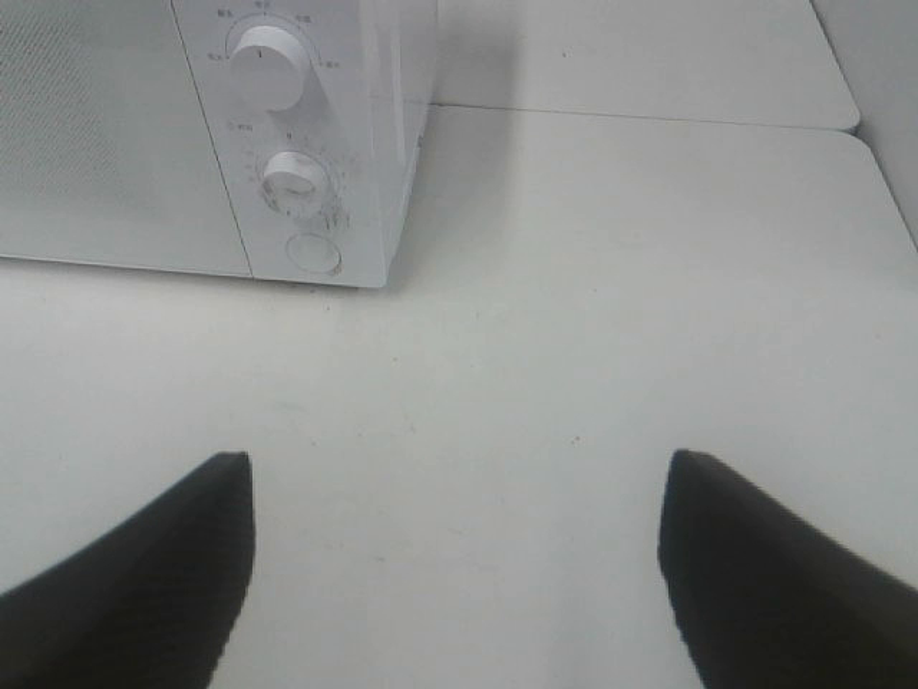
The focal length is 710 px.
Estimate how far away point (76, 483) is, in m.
0.41
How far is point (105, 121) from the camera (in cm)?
40.4
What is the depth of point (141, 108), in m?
0.39
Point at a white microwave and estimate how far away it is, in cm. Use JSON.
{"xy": [215, 137], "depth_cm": 40.3}
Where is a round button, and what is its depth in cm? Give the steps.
Position in the image: (268, 63)
Endpoints: (232, 57), (306, 78)
Size in the image = √((306 − 232)² + (78 − 57)²) = 77 px
True size ≈ 3.6 cm
Depth = focal length × true size / size in the image = 710 × 3.6 / 77 = 33.2 cm
